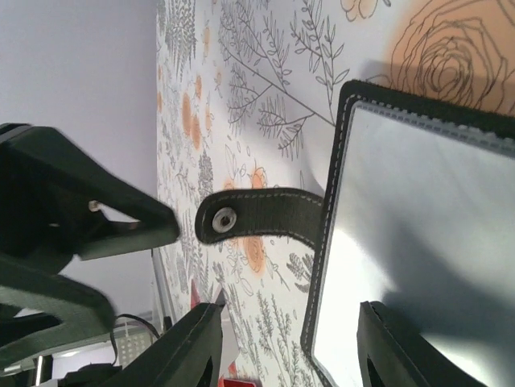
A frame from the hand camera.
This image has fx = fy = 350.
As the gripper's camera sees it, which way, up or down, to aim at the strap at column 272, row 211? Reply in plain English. In image space, the end effector points at the strap at column 272, row 211 after moving up.
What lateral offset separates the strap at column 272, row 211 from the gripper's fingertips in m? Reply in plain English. Measured sideways from the fingers, the position of the strap at column 272, row 211 is 0.009 metres left.
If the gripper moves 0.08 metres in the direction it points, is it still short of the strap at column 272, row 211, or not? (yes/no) no
